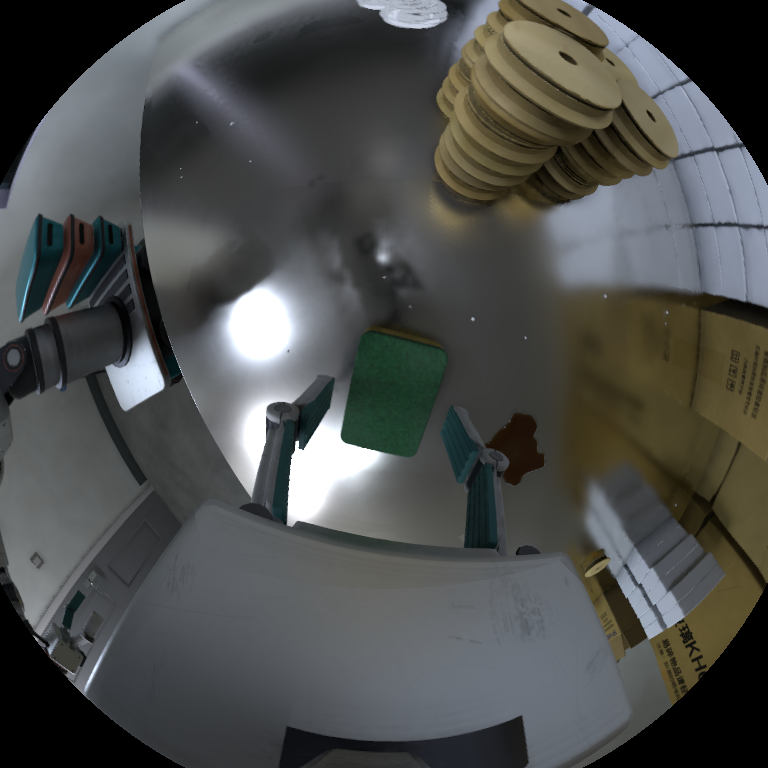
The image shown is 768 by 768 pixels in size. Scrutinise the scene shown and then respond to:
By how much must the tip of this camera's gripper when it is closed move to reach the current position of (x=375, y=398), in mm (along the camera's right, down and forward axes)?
(-10, -11, 22)

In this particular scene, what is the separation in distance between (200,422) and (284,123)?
1422 millimetres

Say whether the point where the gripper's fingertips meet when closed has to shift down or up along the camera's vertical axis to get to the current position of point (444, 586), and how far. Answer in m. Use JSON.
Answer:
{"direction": "down", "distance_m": 0.018}

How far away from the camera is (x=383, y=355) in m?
0.182

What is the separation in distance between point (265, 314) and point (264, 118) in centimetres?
20.6

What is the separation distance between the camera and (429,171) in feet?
0.523

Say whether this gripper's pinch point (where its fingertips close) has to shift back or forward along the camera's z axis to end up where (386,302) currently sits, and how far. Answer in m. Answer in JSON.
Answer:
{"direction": "forward", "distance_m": 0.028}

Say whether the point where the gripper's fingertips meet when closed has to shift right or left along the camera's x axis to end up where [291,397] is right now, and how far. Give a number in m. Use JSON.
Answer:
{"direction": "left", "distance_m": 0.089}

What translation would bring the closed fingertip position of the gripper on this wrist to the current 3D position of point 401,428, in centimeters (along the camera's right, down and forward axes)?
(1.0, 1.3, 3.0)

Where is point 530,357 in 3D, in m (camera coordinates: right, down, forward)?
(0.132, -0.024, 0.208)

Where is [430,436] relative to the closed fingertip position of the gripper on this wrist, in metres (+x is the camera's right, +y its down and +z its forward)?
(0.040, 0.028, 0.068)

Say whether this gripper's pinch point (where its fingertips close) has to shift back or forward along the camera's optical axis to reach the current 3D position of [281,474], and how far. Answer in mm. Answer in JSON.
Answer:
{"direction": "back", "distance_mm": 89}

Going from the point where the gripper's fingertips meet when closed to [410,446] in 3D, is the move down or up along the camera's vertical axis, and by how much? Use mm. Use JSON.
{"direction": "down", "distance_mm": 29}

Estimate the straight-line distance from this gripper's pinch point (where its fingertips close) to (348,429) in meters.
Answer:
0.047

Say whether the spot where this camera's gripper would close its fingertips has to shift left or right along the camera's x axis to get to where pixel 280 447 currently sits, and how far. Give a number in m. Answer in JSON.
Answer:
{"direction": "left", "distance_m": 0.044}

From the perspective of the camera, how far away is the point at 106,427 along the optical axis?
1140mm

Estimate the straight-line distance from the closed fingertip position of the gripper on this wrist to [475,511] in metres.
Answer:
0.086

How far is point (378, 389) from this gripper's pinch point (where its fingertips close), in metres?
0.027

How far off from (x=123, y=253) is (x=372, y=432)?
748 mm

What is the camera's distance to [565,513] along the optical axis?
279mm
